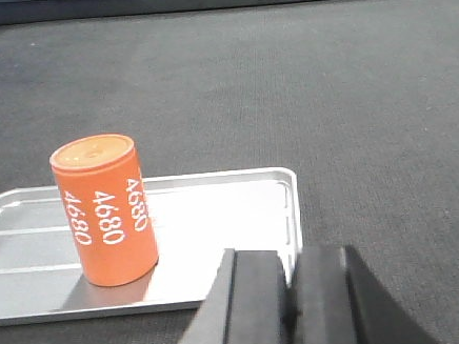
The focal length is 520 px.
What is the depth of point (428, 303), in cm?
28.9
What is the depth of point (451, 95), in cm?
55.0
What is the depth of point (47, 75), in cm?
70.9
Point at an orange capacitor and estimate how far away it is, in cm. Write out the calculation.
Location: (97, 168)
Edges: (87, 137), (131, 281)
Size in the image = √((131 - 87)² + (281 - 137)²) = 151 px
Real size ≈ 9.1 cm
Depth = focal length · real size / size in the image = 520 · 9.1 / 151 = 31.3 cm
